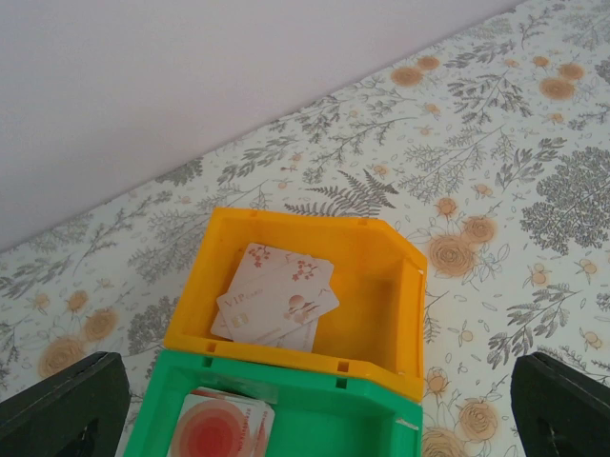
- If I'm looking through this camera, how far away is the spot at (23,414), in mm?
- 65 mm or so.
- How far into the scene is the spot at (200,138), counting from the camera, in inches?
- It's 18.7 in away.
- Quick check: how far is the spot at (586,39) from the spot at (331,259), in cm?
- Estimated: 48.6 cm.
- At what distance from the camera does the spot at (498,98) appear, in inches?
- Close to 19.4 in.
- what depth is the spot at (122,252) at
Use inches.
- Roughly 16.6 in.
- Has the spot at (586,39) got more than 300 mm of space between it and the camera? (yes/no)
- Yes
